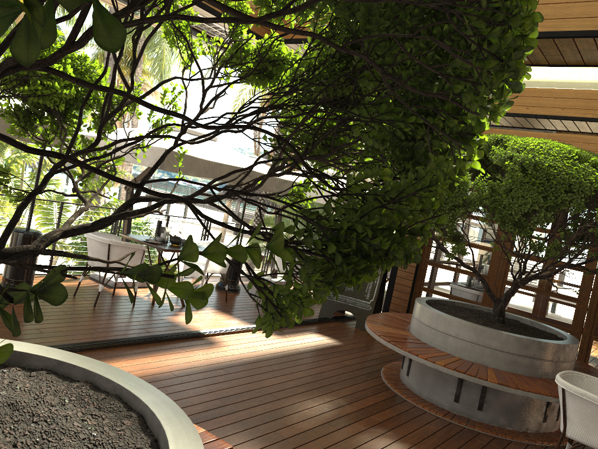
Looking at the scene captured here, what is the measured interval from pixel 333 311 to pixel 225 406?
3884mm

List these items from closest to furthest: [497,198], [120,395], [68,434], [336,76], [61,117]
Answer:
[336,76], [68,434], [120,395], [61,117], [497,198]

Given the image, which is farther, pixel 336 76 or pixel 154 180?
pixel 336 76

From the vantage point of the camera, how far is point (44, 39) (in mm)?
274

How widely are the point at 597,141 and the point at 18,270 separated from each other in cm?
733

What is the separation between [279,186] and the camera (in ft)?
21.7

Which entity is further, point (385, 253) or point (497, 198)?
point (497, 198)

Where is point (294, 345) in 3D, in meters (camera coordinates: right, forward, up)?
(-0.05, 6.03, -1.38)

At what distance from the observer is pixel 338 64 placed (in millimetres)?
1415

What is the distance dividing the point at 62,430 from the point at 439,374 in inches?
160

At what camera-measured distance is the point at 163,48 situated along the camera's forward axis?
26305mm

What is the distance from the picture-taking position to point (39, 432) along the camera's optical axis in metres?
1.52

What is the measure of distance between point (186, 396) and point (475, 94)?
142 inches

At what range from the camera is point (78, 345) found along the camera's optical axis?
14.9 feet

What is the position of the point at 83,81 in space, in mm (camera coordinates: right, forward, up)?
(-361, 876, 240)

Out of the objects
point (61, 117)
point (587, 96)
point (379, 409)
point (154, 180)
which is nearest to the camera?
point (154, 180)

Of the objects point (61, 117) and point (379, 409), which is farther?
point (379, 409)

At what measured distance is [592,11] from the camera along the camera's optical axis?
3163 mm

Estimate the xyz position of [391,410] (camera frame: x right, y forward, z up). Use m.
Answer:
(0.81, 4.63, -1.63)

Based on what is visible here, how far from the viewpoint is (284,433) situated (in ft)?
12.3

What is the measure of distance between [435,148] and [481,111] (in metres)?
0.36

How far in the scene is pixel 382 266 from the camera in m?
0.93

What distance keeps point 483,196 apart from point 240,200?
70.9 ft
